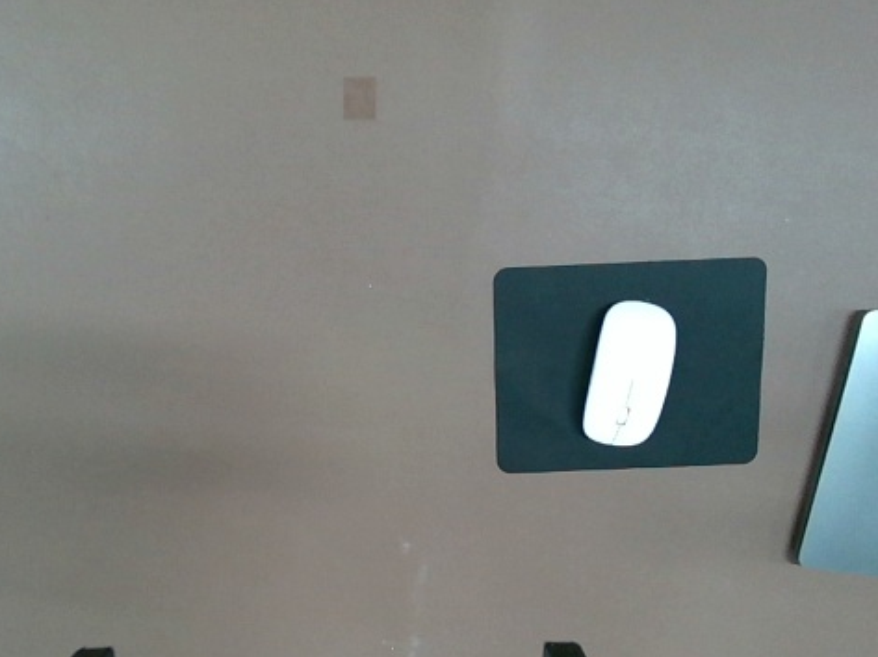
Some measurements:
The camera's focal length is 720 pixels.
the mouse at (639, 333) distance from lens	54 cm
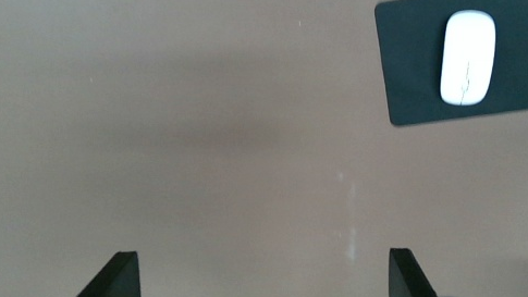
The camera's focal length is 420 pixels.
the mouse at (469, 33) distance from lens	49 cm
